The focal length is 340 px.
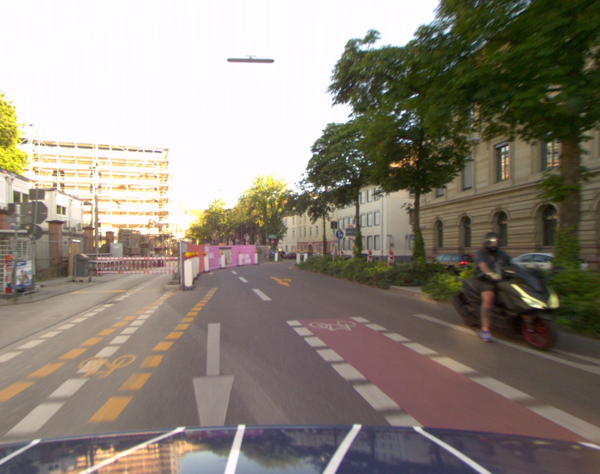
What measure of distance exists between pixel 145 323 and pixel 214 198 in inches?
2429

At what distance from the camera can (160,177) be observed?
55.7 meters

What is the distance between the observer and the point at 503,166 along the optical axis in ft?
91.6

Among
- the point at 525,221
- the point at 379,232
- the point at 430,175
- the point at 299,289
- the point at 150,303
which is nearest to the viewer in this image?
the point at 150,303

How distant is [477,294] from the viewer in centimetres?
638

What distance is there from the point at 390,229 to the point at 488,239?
20.7 m

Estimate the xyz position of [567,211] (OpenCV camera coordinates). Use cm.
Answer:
(613, -57, 935)

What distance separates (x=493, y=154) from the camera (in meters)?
27.9

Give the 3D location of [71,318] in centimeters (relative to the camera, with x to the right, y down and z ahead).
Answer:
(-585, 209, 777)

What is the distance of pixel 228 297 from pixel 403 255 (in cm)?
4033

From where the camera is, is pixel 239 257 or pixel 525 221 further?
pixel 239 257

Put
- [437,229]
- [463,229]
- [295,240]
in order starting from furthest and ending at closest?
[295,240] > [437,229] > [463,229]

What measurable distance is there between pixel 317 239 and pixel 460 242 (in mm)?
39105

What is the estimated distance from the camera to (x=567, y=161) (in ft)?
31.1

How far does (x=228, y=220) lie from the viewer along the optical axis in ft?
208

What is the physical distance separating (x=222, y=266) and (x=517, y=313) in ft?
82.2

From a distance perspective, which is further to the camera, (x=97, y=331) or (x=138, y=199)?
(x=138, y=199)

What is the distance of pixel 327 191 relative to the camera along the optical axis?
26018 mm

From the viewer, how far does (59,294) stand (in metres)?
12.0

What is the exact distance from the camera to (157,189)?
5375 centimetres

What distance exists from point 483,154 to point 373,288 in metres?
20.1

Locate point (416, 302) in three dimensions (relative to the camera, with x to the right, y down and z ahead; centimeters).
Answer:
(327, 193, 1067)

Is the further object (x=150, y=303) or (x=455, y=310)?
(x=150, y=303)
